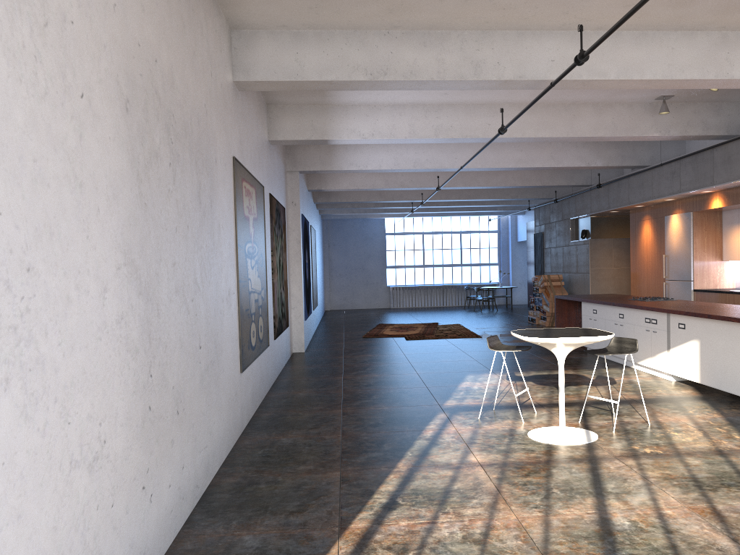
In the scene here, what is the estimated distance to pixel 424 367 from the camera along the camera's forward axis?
10.0 meters

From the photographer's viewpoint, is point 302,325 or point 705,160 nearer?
point 705,160

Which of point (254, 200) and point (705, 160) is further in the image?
point (705, 160)

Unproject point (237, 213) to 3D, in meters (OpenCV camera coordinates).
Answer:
(-1.31, -0.63, 6.43)

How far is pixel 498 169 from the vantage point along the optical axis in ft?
41.5

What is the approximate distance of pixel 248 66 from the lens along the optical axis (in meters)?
6.46

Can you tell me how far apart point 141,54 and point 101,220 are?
1.15 m

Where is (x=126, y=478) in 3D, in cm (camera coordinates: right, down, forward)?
(-115, 95, 306)

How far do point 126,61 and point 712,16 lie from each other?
223 inches

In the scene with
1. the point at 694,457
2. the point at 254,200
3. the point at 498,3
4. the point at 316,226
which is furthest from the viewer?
the point at 316,226

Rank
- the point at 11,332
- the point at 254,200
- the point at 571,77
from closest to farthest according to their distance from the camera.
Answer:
the point at 11,332 → the point at 571,77 → the point at 254,200

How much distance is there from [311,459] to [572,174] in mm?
12117

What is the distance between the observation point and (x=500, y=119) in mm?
9495

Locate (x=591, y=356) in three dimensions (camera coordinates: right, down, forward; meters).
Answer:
(3.72, 1.33, 10.60)

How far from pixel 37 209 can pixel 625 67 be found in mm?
6083

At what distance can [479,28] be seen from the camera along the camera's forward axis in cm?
650

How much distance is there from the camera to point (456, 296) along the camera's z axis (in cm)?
2536

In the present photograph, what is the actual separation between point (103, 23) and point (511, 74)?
4.55 m

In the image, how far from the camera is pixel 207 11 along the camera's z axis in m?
5.31

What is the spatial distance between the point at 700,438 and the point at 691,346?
2403 millimetres

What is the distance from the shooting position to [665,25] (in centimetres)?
647

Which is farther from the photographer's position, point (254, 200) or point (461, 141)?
point (461, 141)

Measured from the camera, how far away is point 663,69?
662cm
